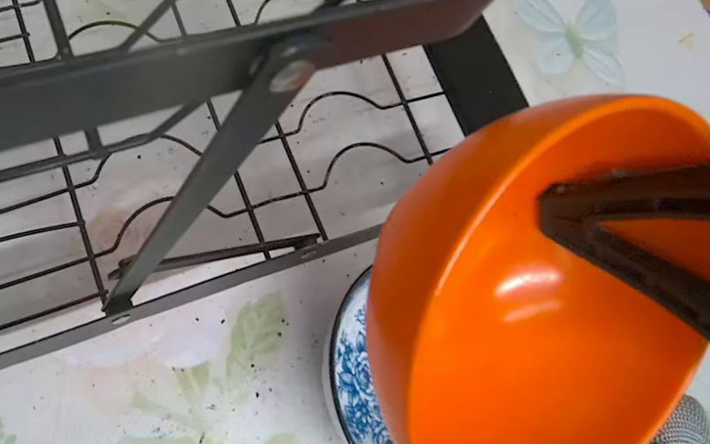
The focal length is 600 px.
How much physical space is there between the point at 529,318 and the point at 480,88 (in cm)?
18.8

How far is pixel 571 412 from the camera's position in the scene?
0.755 feet

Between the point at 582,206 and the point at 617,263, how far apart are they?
1.9 cm

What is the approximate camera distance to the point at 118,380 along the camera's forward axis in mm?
292

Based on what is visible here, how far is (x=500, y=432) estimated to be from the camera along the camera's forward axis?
0.222 m

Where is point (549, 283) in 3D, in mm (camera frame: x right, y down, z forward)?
(64, 19, 238)

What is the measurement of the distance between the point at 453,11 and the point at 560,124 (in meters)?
0.055

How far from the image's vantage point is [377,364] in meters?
0.173

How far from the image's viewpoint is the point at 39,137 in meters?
0.086

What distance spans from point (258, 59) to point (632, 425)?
7.31 inches

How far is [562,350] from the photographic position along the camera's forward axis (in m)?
0.236

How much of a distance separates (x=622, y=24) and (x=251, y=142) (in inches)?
20.27

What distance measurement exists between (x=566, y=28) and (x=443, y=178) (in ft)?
1.319

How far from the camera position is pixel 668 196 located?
0.191 metres

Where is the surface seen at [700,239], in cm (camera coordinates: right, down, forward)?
(9.5, 0.3, 20.4)

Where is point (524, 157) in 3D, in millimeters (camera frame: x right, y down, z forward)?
(38, -15, 158)

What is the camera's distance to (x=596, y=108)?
0.559 feet

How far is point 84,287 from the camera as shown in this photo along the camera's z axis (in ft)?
0.963
